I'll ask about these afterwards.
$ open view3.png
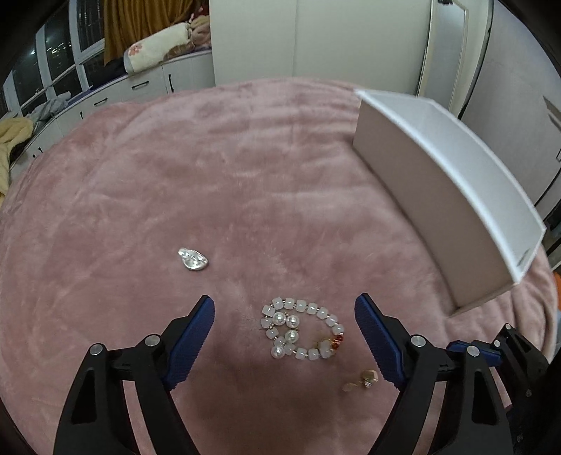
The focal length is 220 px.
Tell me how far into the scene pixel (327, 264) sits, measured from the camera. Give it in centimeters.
20.2 cm
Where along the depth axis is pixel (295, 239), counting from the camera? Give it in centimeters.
21.4 cm
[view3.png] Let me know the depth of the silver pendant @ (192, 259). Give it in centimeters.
18.9 cm
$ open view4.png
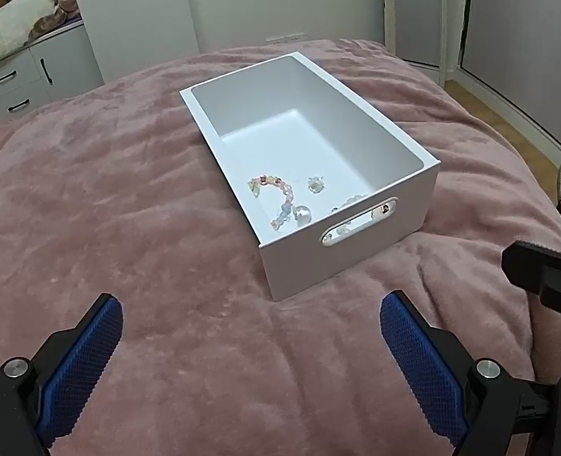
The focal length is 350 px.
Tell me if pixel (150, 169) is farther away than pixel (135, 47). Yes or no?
no
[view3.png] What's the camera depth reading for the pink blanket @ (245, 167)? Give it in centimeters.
26.7 cm
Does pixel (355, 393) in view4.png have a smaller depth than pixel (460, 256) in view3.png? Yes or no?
no
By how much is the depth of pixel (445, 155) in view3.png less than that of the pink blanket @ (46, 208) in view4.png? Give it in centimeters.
16.9 cm
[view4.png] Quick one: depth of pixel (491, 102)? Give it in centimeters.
152.8 cm
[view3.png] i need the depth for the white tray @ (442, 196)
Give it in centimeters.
16.6 cm
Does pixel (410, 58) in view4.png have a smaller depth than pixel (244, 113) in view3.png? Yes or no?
no
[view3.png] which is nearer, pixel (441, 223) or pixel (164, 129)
pixel (441, 223)
